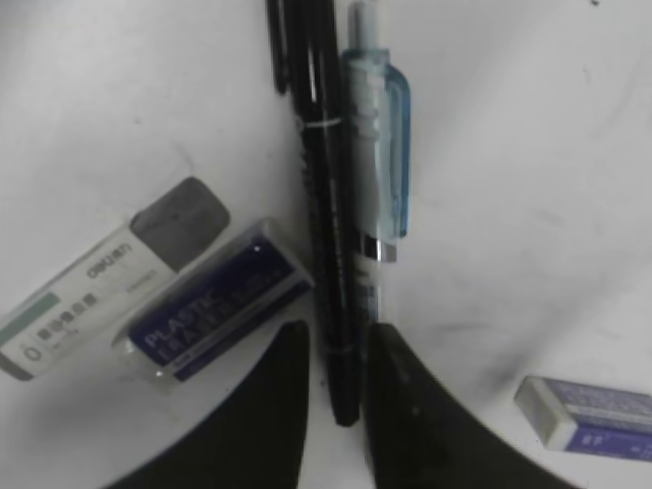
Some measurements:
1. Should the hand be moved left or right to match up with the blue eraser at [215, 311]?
left
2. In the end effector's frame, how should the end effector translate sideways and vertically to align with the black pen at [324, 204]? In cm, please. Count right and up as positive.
(-0.3, 4.0)
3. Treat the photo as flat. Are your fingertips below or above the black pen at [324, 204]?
below
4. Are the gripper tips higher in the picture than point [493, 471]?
yes
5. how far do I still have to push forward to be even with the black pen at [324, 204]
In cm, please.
1.0
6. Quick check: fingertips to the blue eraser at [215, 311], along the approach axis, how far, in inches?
0.3
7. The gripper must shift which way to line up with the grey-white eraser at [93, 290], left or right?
left
